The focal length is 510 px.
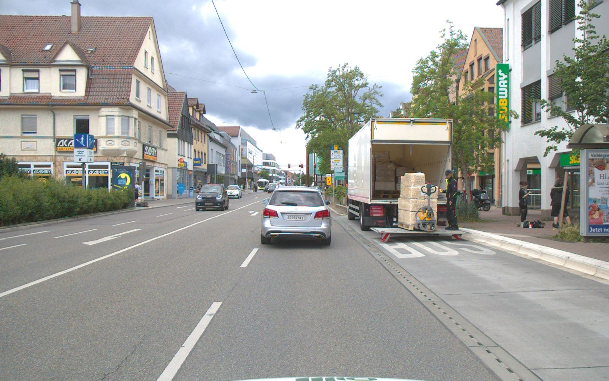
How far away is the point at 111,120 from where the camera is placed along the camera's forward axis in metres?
38.6

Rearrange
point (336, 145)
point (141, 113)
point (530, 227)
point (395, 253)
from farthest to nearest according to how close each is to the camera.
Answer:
1. point (336, 145)
2. point (141, 113)
3. point (530, 227)
4. point (395, 253)

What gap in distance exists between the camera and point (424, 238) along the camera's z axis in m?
14.7

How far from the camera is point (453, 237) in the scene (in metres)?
14.2

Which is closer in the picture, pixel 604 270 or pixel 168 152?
pixel 604 270

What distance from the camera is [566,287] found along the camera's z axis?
7559 mm

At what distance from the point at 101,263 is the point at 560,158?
18.6 metres

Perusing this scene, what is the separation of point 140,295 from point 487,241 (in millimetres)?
9657

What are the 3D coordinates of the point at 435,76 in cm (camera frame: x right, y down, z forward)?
(537, -451, 2187)

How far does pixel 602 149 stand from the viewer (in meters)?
12.4

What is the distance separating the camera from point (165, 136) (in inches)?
1980

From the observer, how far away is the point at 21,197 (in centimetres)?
1920

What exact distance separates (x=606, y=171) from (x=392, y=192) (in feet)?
26.4

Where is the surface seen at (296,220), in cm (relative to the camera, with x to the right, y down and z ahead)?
(-31, 75, 1223)

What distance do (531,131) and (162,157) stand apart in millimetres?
35122

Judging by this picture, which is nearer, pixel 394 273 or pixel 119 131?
pixel 394 273

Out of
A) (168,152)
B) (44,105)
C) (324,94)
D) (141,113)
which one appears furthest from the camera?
(324,94)

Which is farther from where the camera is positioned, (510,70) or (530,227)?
(510,70)

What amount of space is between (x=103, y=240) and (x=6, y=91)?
1245 inches

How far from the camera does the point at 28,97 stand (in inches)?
1531

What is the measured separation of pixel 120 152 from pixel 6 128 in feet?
28.6

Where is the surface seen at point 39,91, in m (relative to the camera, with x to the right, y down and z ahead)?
(-20.36, -6.90, 38.58)

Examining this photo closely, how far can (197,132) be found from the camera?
67071mm
